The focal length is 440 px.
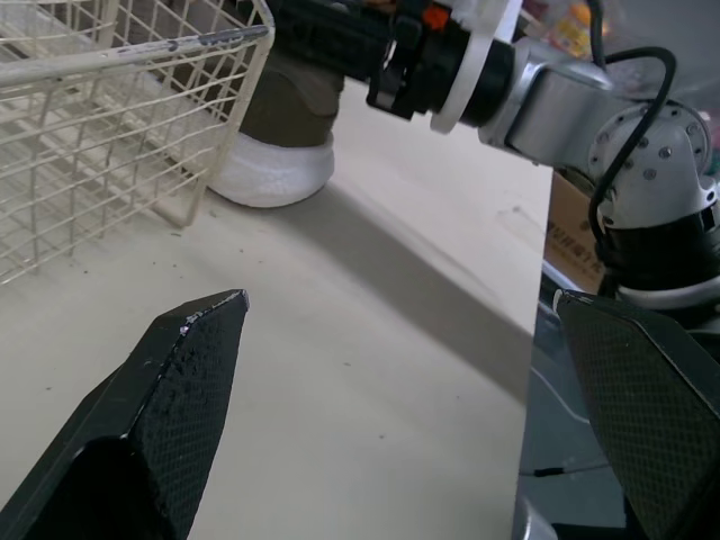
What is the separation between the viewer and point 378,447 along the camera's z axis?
0.202 metres

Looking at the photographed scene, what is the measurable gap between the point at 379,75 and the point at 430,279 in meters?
0.139

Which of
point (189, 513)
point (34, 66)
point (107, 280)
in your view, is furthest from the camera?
point (107, 280)

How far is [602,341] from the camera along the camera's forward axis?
0.275ft

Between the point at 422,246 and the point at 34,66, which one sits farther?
the point at 422,246

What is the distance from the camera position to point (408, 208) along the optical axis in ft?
1.147

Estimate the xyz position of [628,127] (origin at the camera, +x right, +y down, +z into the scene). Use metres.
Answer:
(0.135, -0.072, 0.224)

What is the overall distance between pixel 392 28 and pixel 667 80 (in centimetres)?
13.7

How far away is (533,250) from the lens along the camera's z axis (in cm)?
41.1

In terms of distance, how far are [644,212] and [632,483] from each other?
206 millimetres

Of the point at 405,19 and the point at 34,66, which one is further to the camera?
the point at 405,19

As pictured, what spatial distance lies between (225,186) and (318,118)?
0.065m

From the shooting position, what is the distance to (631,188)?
0.771 feet

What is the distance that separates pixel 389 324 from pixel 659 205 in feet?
0.517

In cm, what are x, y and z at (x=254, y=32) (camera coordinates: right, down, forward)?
(-4.1, -9.2, 17.1)

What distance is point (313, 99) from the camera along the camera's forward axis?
240 mm

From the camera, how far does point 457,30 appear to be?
21.0cm

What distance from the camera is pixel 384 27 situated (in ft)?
0.677

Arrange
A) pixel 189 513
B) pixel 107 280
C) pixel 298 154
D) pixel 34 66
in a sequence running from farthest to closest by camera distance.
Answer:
1. pixel 298 154
2. pixel 107 280
3. pixel 34 66
4. pixel 189 513

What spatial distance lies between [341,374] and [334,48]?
156 millimetres

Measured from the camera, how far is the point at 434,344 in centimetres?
26.5

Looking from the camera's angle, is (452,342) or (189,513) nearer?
(189,513)

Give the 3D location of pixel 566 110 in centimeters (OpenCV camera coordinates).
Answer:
(10.5, -8.1, 22.7)
